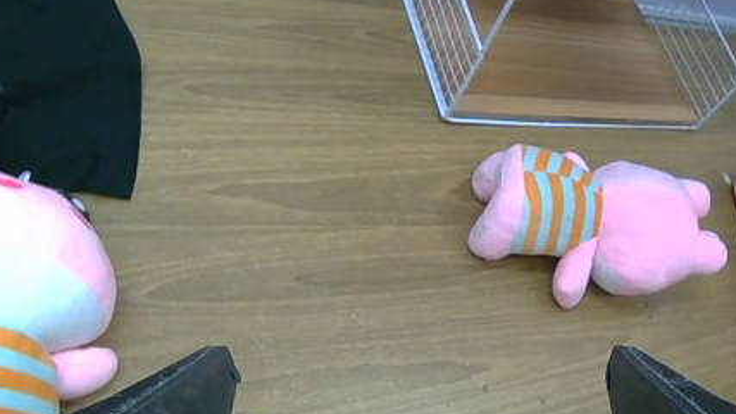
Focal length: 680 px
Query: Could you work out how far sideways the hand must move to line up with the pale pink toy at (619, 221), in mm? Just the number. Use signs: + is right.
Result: 138
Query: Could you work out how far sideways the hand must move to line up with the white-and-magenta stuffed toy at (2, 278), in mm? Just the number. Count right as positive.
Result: -206
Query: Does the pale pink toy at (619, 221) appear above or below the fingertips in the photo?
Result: above
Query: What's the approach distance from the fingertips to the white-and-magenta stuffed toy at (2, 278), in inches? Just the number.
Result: 4.9
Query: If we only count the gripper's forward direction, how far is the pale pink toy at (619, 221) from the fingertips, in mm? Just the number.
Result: 278
